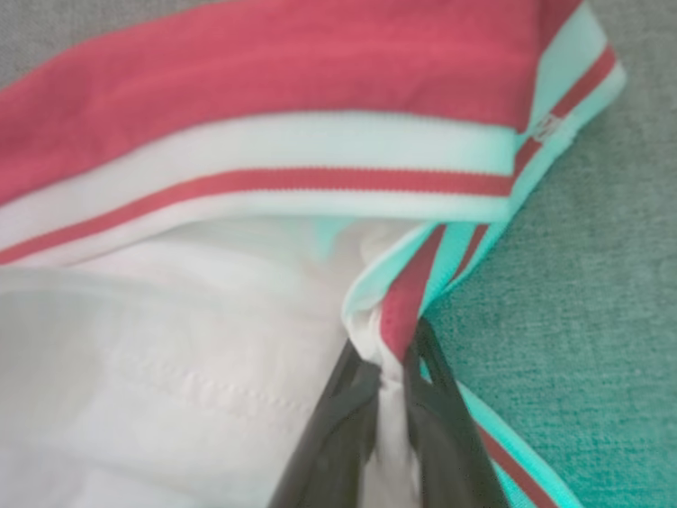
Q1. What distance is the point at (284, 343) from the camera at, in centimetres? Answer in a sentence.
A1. Seen from the camera, the point at (284, 343) lies at a depth of 9.5 cm.

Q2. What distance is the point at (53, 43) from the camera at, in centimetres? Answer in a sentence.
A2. Seen from the camera, the point at (53, 43) lies at a depth of 12.9 cm.

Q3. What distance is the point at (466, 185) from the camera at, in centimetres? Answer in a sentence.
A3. Seen from the camera, the point at (466, 185) lies at a depth of 7.6 cm.

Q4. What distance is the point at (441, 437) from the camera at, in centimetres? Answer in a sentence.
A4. Seen from the camera, the point at (441, 437) lies at a depth of 6.6 cm.

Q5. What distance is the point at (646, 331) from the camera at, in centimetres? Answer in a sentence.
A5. Seen from the camera, the point at (646, 331) lies at a depth of 8.5 cm.

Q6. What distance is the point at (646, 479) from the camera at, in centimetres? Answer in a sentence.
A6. Seen from the camera, the point at (646, 479) lies at a depth of 8.1 cm.

